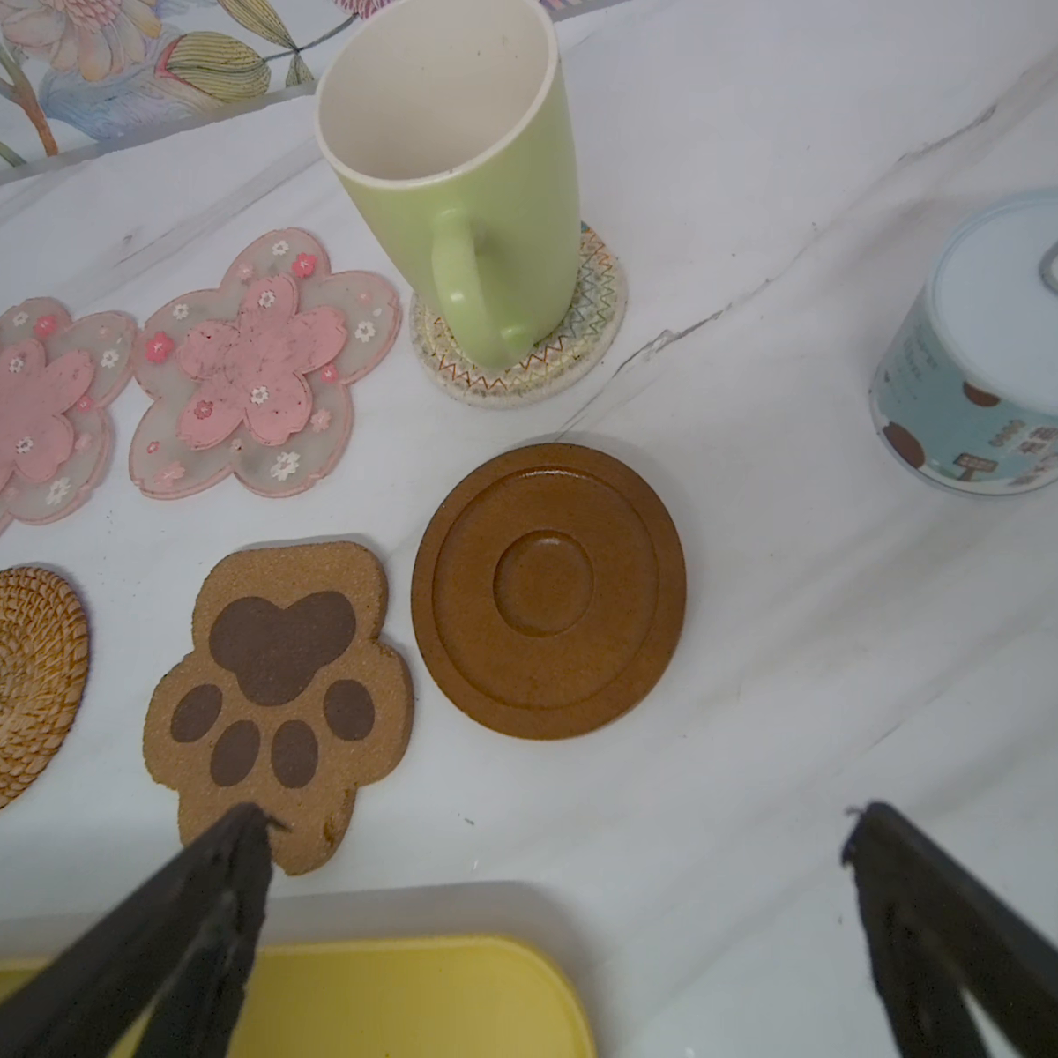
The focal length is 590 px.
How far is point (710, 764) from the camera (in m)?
0.207
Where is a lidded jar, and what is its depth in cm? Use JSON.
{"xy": [1048, 338], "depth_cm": 17.1}
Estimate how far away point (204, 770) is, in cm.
23.8
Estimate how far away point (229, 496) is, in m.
0.285
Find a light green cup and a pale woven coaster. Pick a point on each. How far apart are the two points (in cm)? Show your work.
Light green cup: pixel (462, 175), depth ≈ 17.2 cm
Pale woven coaster: pixel (590, 358), depth ≈ 26.4 cm
Offset across the image ≈ 5.2 cm
Depth offset = 26.4 − 17.2 = 9.2 cm
Distance = √(offset across the image² + depth offset²) = √(5.2² + 9.2²) = 10.6 cm
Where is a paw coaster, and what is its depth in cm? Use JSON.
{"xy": [279, 697], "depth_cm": 24.1}
